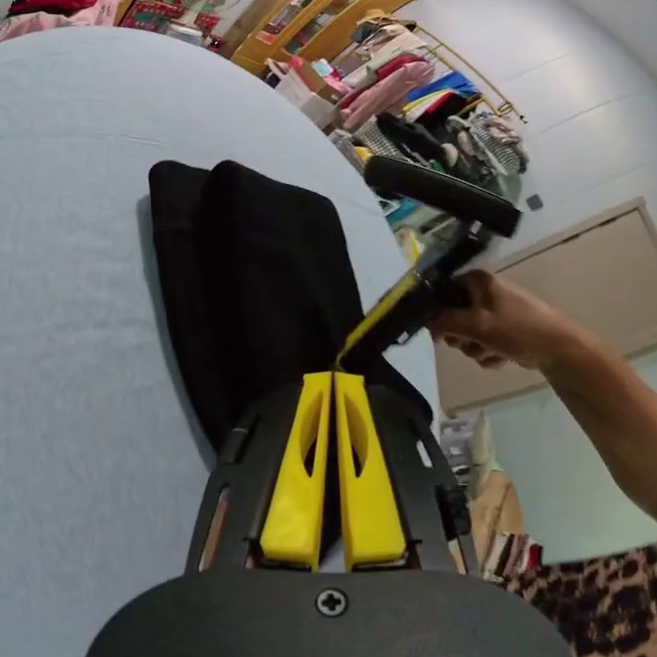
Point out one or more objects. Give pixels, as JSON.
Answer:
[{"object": "black pants", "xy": [257, 282]}, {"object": "pale blue bed sheet", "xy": [16, 291]}]

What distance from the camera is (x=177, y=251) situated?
222 millimetres

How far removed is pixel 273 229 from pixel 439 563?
251 mm

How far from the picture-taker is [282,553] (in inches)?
2.06

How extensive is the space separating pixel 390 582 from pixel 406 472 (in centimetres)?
3.6

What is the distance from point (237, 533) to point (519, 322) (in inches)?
8.70

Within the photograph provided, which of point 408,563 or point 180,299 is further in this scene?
point 180,299

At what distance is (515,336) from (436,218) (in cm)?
212.3

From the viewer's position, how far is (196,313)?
0.717 ft

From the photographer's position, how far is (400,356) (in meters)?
0.488

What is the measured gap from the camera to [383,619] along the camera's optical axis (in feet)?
0.107

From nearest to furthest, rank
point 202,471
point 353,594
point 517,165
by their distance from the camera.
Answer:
point 353,594 < point 202,471 < point 517,165

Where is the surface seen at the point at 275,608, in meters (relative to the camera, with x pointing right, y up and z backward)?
(-0.010, -0.051, -0.035)

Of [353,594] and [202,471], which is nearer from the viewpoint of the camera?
[353,594]

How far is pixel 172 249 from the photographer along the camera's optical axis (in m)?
0.220

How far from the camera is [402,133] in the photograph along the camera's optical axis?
1.442m

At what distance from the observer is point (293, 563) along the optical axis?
0.170ft

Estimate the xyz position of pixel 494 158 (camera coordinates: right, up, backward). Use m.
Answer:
(1.109, 1.218, -1.601)
